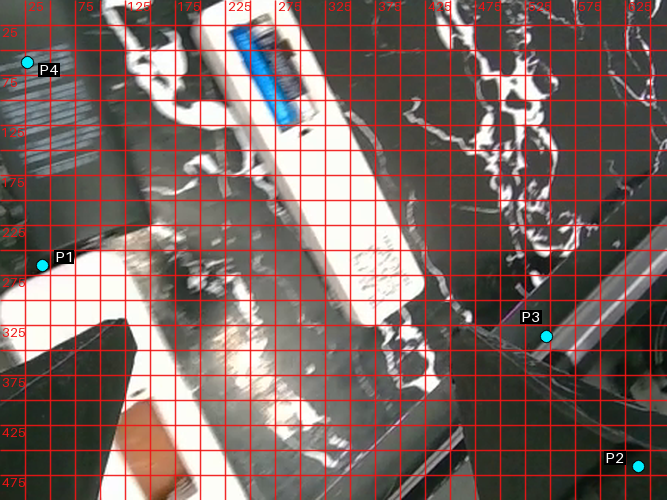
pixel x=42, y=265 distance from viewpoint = 0.218 meters
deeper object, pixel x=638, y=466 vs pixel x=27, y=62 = Pixel x=27, y=62
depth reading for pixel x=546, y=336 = 0.335 meters
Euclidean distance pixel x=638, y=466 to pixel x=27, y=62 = 0.216 meters
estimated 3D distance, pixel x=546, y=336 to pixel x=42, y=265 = 0.266 meters
